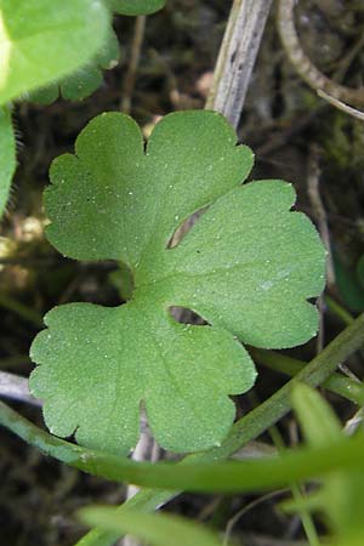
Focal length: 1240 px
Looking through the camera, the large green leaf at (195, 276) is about 11 cm away.
